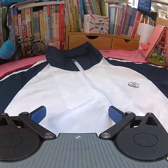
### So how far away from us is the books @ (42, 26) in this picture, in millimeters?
345 millimeters

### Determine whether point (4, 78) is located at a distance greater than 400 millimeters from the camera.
no

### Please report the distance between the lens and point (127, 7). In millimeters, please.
410 millimeters

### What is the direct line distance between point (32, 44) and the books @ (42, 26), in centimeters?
9.5 centimeters

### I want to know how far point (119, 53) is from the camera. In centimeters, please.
47.8 centimeters

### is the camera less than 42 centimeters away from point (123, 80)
yes

